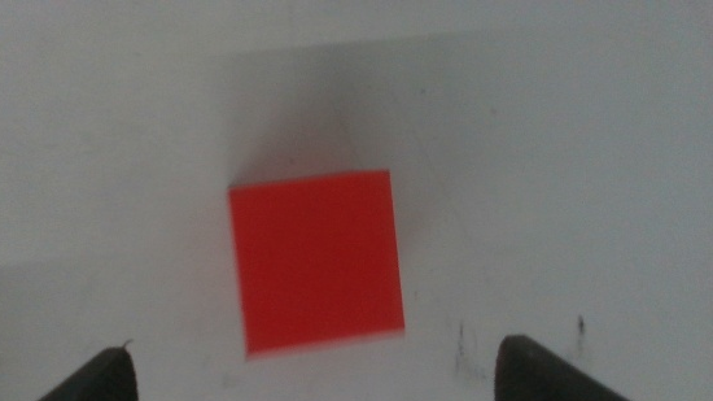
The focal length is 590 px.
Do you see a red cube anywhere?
Yes.

